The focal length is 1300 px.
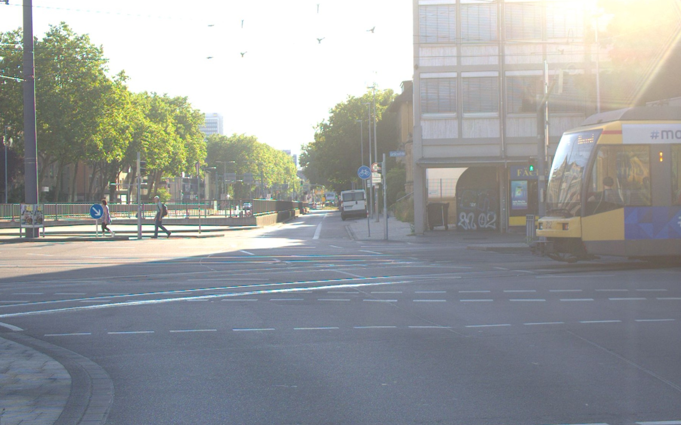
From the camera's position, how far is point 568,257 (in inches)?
1054

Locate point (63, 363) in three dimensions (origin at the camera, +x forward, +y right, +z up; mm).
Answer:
(11916, -2542, -1380)

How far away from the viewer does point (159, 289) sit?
21.7m

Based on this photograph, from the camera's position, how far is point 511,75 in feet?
180

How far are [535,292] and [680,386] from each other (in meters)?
9.53

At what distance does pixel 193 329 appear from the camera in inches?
590

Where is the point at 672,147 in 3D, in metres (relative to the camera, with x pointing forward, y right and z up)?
(26.11, 6.66, 1.30)

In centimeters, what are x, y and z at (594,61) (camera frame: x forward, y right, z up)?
(5467, 1067, 630)

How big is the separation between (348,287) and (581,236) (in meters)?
6.51

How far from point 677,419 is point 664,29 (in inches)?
1599

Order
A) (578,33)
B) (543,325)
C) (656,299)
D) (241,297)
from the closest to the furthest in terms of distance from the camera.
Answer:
(543,325) < (656,299) < (241,297) < (578,33)

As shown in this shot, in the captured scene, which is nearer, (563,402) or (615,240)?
(563,402)

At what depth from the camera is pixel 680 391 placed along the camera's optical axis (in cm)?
1036

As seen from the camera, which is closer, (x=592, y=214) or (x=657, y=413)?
(x=657, y=413)

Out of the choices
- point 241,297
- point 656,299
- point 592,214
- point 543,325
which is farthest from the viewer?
point 592,214

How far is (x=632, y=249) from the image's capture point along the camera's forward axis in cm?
2596

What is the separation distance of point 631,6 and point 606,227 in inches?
982

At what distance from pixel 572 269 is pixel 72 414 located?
707 inches

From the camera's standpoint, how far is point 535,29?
54797 mm

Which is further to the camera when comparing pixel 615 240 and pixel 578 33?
pixel 578 33

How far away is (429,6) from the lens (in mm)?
55254

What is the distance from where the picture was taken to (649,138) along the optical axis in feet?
85.5

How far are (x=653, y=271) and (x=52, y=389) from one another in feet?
56.6
